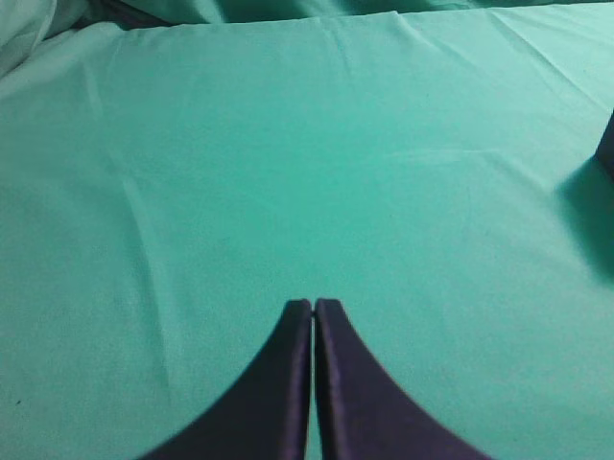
<question>From the tips of the fingers, how far forward along the approach axis is the cube at (x=606, y=144)? Give it in mm.</question>
<answer>Estimated 259 millimeters.</answer>
<question>Figure out whether the cube at (x=606, y=144) lies left or right of the hand.</question>
<answer>Should be right.</answer>
